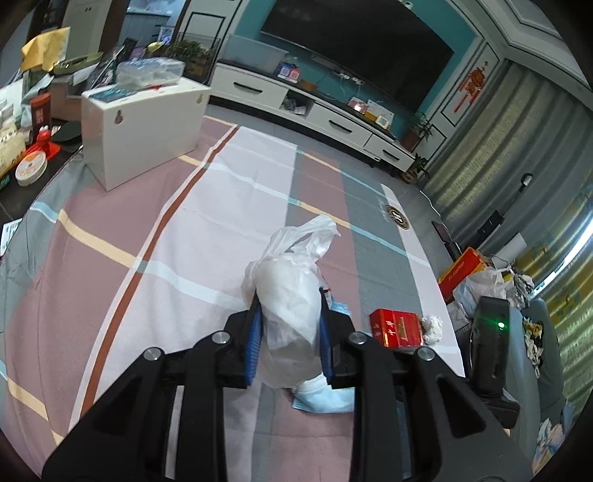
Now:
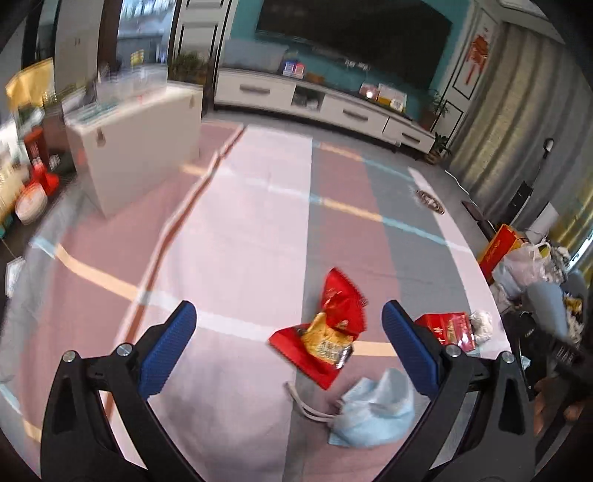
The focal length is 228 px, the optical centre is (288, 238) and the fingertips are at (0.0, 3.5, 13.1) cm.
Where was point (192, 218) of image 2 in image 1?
[187, 203]
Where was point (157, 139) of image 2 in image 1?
[165, 127]
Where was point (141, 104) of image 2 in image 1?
[157, 92]
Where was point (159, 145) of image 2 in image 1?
[165, 132]
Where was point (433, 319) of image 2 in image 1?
[386, 313]
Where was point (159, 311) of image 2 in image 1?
[156, 279]
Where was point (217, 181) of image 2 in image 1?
[210, 173]
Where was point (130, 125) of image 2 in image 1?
[145, 109]
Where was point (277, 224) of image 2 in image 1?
[259, 218]
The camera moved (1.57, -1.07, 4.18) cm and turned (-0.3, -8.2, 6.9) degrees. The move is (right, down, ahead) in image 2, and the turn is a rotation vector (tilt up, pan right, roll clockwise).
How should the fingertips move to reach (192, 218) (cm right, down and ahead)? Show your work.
Match in image 1: (187, 203)
Lens distortion: too large to triangulate
Estimated depth ≈ 24.8 cm
Right of the camera ≈ -11.1 cm
Down from the camera ≈ -2.3 cm
Offset = (right, down, depth) - fingertips = (-11.1, -2.3, 24.8) - (0.0, 3.5, 13.1) = (-11.1, -5.8, 11.7) cm
Between the fingers? no
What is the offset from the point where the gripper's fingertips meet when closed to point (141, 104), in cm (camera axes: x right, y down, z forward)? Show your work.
Match in image 1: (157, 92)
Lens distortion: significant, but it mostly cancels in the depth
Without the rotation = (157, 92) rotated by (0.3, 8.2, -6.9) degrees = (182, 115)
Shift in x = 182 - 141 = 41 px
Pixels from centre = 182 - 288 = -106 px
Depth = (focal length * move right - pixels from centre * move ahead) / shift = (228 * 1.57 - (-106) * 4.18) / 41 = (357.96 - (-443.08)) / 41 = 801.04 / 41 = 19.5 cm
Right of the camera ≈ -17.5 cm
Down from the camera ≈ -16.0 cm
Offset = (right, down, depth) - fingertips = (-17.5, -16.0, 19.5) - (0.0, 3.5, 13.1) = (-17.5, -19.5, 6.4) cm
Between the fingers? no
